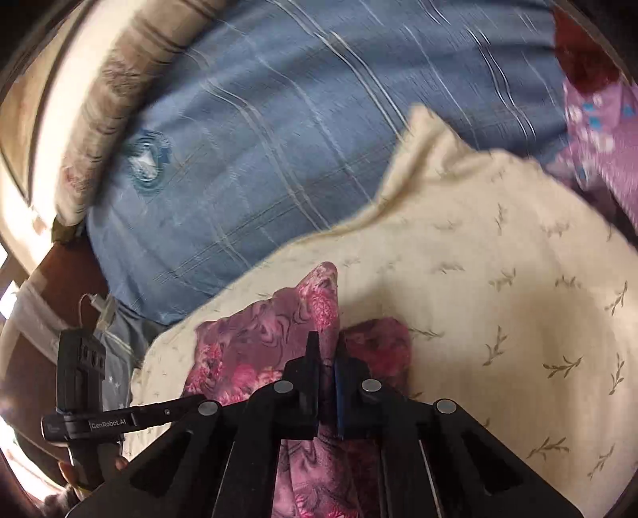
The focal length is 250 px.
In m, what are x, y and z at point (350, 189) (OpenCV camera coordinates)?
(0.033, -0.097, 0.281)

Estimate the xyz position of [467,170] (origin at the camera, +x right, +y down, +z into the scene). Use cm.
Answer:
(14.0, -9.7, 19.4)

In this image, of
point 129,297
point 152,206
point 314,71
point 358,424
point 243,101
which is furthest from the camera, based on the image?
point 129,297

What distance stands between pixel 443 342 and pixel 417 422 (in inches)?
3.32

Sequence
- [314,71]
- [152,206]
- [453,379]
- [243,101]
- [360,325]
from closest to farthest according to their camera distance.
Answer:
[453,379] < [360,325] < [314,71] < [243,101] < [152,206]

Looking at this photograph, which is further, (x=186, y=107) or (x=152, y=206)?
(x=152, y=206)

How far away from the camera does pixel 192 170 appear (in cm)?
33.4

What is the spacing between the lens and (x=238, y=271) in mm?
389

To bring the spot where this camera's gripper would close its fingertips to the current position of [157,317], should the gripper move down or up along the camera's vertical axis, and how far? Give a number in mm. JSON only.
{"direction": "down", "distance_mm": 85}

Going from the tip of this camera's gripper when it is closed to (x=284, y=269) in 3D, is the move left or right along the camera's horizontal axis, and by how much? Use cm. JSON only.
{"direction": "left", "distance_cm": 4.9}

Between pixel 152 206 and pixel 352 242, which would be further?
pixel 152 206

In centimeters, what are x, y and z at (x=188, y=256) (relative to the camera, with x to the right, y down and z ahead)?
(-25.0, -2.6, 40.8)

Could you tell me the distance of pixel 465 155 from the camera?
19.5cm

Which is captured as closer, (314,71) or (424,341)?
(424,341)

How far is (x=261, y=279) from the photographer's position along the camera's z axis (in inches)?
12.53

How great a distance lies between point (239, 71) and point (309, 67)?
9.6 cm

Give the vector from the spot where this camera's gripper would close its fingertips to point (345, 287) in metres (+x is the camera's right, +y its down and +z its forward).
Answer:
(0.020, -0.021, 0.093)

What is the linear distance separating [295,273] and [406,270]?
5.31 inches

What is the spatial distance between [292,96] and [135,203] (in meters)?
0.395

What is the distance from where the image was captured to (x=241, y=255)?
37.3 centimetres

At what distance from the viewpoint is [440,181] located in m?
0.216

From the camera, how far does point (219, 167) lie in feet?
1.055

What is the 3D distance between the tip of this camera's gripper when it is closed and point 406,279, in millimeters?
91

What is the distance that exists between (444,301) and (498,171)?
13.4 cm

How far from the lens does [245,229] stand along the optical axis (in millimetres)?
351

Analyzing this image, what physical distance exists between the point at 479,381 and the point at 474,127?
0.809 ft

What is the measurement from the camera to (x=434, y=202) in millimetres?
213
